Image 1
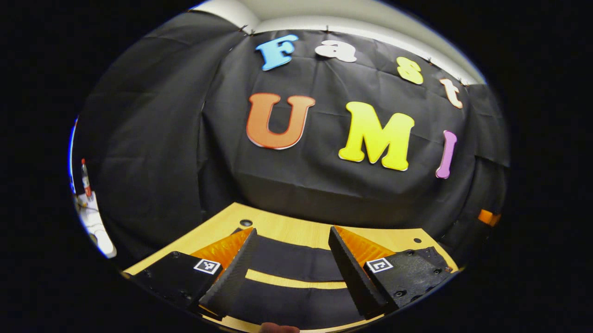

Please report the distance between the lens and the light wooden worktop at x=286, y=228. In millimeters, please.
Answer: 548 millimeters
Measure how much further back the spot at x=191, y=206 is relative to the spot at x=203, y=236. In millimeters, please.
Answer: 296 millimeters
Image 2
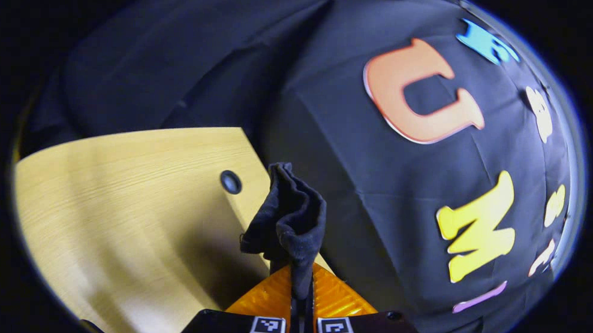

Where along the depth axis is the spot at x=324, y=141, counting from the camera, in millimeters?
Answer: 450 millimeters
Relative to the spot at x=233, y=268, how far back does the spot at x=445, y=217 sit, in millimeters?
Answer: 140 millimeters
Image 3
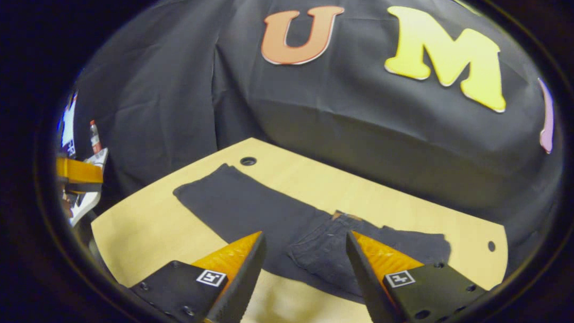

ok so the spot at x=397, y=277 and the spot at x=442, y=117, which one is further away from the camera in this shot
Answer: the spot at x=442, y=117
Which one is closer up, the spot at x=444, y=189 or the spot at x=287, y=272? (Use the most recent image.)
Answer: the spot at x=287, y=272
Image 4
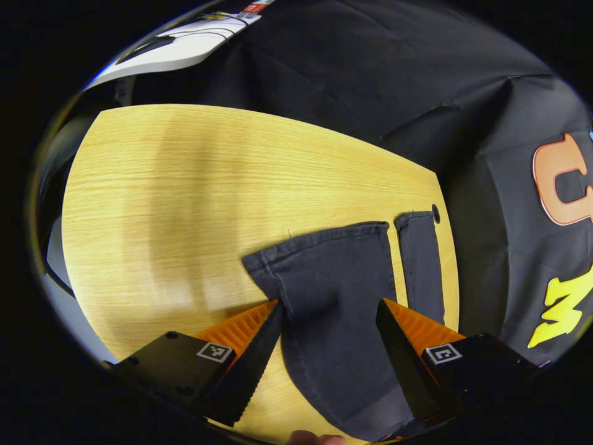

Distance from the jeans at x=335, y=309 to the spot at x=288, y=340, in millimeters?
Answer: 59 millimeters
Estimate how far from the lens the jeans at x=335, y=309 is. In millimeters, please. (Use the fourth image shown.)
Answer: 172 millimeters
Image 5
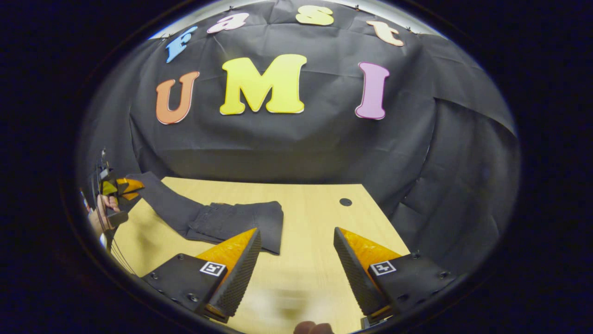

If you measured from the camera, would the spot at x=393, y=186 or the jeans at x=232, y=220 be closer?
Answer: the jeans at x=232, y=220
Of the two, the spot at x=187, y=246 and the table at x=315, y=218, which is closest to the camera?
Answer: the spot at x=187, y=246
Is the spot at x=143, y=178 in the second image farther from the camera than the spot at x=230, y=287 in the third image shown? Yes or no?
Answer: yes
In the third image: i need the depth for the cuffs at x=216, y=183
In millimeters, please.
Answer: 435 millimeters
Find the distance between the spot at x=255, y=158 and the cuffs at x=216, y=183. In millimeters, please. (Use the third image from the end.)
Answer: 180 millimeters
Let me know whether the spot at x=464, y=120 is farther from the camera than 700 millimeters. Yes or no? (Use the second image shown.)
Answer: no
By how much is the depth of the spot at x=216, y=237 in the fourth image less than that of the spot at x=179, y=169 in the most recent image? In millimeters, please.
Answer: 480 millimeters
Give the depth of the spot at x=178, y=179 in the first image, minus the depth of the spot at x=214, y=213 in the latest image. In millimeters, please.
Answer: 146 millimeters
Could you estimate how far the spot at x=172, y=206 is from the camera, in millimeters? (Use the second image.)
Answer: 221 millimeters
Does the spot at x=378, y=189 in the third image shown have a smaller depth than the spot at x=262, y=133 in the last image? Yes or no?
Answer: yes
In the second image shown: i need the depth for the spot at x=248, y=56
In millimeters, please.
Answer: 477 millimeters
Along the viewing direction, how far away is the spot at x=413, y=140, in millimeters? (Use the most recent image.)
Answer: 639 millimeters
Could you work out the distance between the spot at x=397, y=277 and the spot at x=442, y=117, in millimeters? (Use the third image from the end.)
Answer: 443 millimeters
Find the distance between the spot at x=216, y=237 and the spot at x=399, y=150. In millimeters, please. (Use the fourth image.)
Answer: 715 millimeters
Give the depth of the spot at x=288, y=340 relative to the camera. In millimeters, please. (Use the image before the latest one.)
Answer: 141 millimeters
